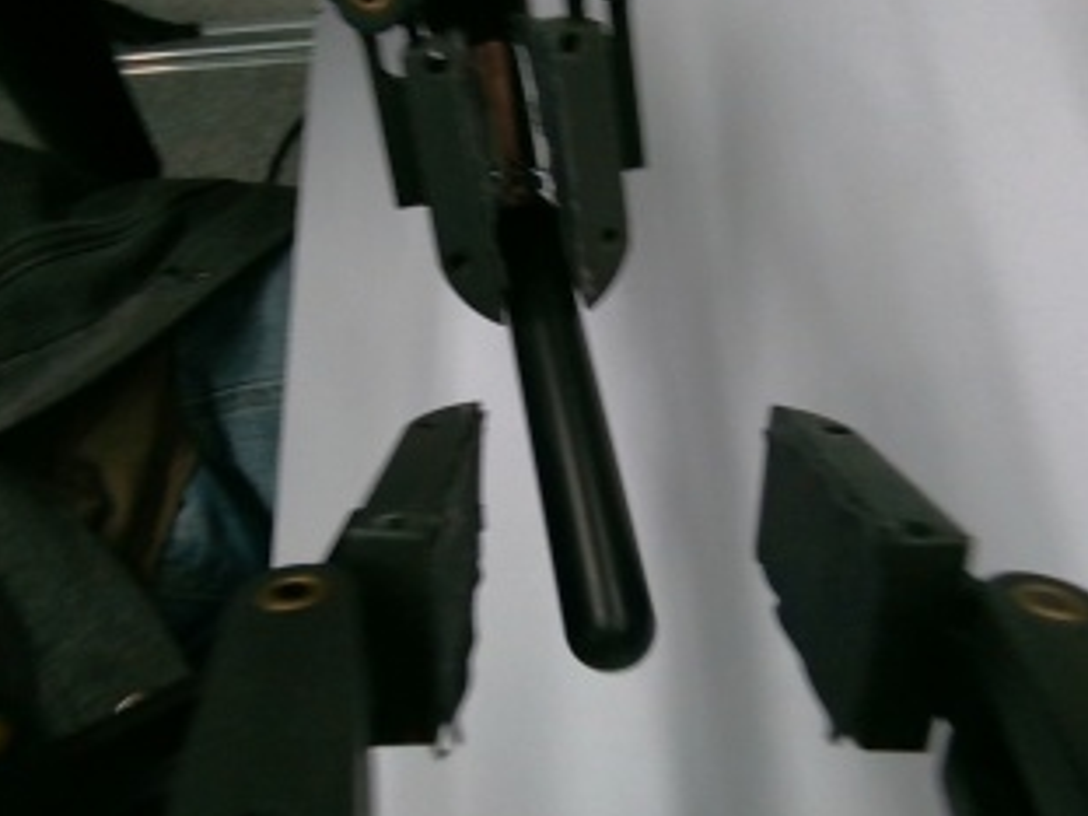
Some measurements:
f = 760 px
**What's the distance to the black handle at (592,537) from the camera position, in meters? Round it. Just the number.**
0.10

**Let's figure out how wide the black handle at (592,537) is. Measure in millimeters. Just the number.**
11

